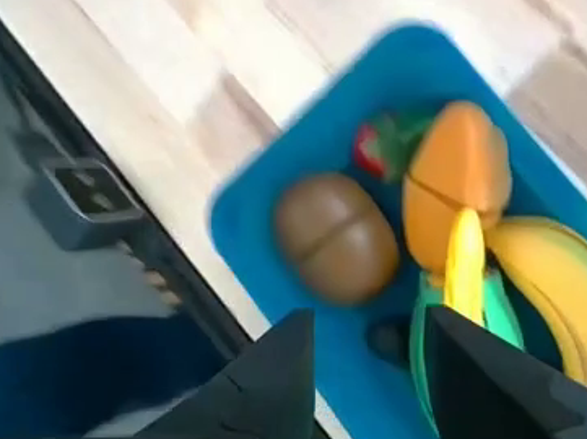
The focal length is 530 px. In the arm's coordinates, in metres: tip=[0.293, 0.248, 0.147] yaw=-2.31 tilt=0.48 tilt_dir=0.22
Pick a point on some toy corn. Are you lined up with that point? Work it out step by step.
Toy corn: at (462, 260)
Spot straight below the gripper: (458, 262)
Offset right in the image ≈ 0.002 m
Offset up in the image ≈ 0.001 m
Image right, in the arm's axes = (cos(yaw), sin(yaw)) = (cos(-2.31), sin(-2.31)) = (-0.674, -0.739)
Image up, in the arm's axes = (-sin(yaw), cos(yaw)) = (0.739, -0.674)
Move = offset right * image right + offset up * image up = 0.002 * (-0.674, -0.739) + 0.001 * (0.739, -0.674) = (-0.001, -0.002) m
Target = tip + move = (0.293, 0.248) + (-0.001, -0.002) = (0.292, 0.246) m
Distance to move = sqrt((-0.001)^2 + (-0.002)^2) = 0.002 m
Lined up (within 0.02 m)? 0.002 < 0.02, so yes
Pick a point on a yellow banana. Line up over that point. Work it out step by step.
Yellow banana: at (584, 309)
Spot straight below the gripper: (458, 262)
Offset right in the image ≈ 0.047 m
Offset up in the image ≈ -0.019 m
Image right, in the arm's axes = (cos(yaw), sin(yaw)) = (cos(-2.31), sin(-2.31)) = (-0.674, -0.739)
Image up, in the arm's axes = (-sin(yaw), cos(yaw)) = (0.739, -0.674)
Move = offset right * image right + offset up * image up = 0.047 * (-0.674, -0.739) + (-0.019) * (0.739, -0.674) = (-0.046, -0.022) m
Target = tip + move = (0.293, 0.248) + (-0.046, -0.022) = (0.247, 0.226) m
Distance to move = sqrt((-0.046)^2 + (-0.022)^2) = 0.051 m
Already lined up (within 0.02 m)? 0.051 >= 0.02, so no
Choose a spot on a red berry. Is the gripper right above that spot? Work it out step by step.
Red berry: at (368, 147)
Spot straight below the gripper: (458, 262)
Offset right in the image ≈ -0.041 m
Offset up in the image ≈ 0.046 m
Image right, in the arm's axes = (cos(yaw), sin(yaw)) = (cos(-2.31), sin(-2.31)) = (-0.674, -0.739)
Image up, in the arm's axes = (-sin(yaw), cos(yaw)) = (0.739, -0.674)
Move = offset right * image right + offset up * image up = -0.041 * (-0.674, -0.739) + 0.046 * (0.739, -0.674) = (0.062, -0.001) m
Target = tip + move = (0.293, 0.248) + (0.062, -0.001) = (0.355, 0.247) m
Distance to move = sqrt(0.062^2 + (-0.001)^2) = 0.062 m
Lined up (within 0.02 m)? 0.062 >= 0.02, so no
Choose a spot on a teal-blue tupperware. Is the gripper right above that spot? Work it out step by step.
Teal-blue tupperware: at (283, 187)
Spot straight below the gripper: (458, 262)
Offset right in the image ≈ -0.078 m
Offset up in the image ≈ 0.029 m
Image right, in the arm's axes = (cos(yaw), sin(yaw)) = (cos(-2.31), sin(-2.31)) = (-0.674, -0.739)
Image up, in the arm's axes = (-sin(yaw), cos(yaw)) = (0.739, -0.674)
Move = offset right * image right + offset up * image up = -0.078 * (-0.674, -0.739) + 0.029 * (0.739, -0.674) = (0.074, 0.038) m
Target = tip + move = (0.293, 0.248) + (0.074, 0.038) = (0.367, 0.286) m
Distance to move = sqrt(0.074^2 + 0.038^2) = 0.083 m
Lined up (within 0.02 m)? 0.083 >= 0.02, so no
